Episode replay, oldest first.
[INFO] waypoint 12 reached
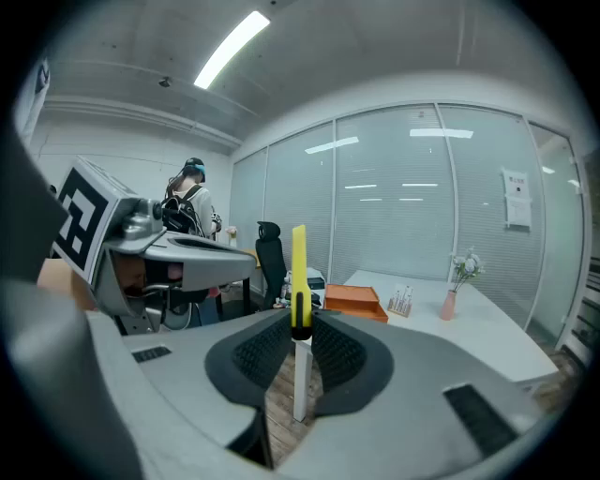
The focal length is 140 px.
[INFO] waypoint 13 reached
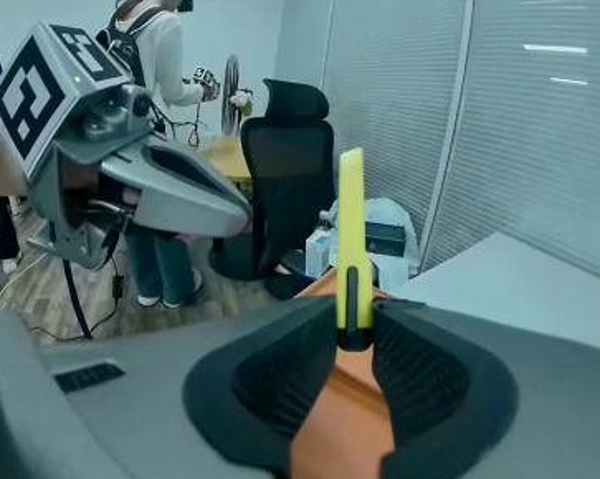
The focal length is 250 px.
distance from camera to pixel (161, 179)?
~14.7 centimeters.

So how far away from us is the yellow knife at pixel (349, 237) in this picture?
~12.2 centimeters.

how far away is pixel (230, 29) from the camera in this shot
~207.5 centimeters.

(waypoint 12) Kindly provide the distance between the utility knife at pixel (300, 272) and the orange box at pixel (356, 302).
~56.7 centimeters.

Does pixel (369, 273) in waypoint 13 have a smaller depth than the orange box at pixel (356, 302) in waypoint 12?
Yep.

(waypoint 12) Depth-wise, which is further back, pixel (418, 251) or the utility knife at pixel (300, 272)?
Pixel (418, 251).

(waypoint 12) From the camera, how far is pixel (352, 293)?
~63.0 centimeters.

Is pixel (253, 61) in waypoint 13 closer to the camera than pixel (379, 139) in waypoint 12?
Nope.

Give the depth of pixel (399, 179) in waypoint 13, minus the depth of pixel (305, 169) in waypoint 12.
-53.1 centimeters.

